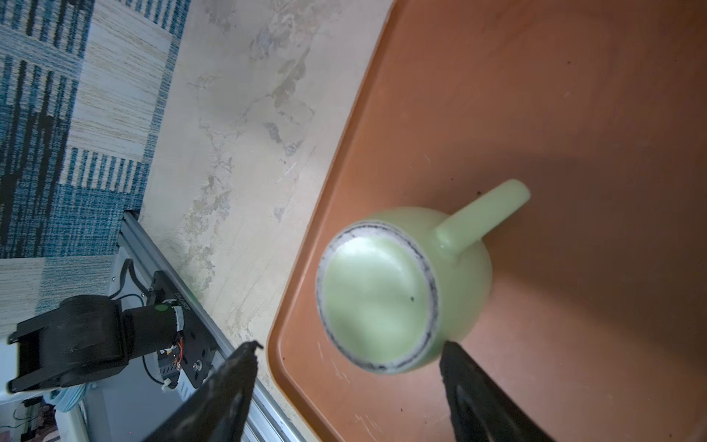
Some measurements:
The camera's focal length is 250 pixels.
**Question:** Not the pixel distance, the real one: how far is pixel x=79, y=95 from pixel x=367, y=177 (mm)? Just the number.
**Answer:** 560

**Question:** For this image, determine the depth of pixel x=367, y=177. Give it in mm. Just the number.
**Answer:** 224

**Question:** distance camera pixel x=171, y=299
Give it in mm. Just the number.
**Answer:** 383

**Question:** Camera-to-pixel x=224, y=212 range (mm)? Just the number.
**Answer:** 346

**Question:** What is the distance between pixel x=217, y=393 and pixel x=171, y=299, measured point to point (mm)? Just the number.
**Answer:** 401

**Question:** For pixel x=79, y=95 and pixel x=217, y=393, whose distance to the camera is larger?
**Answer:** pixel x=79, y=95

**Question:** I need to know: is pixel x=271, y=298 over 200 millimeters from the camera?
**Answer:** Yes.

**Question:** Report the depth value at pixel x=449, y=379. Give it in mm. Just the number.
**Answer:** 89

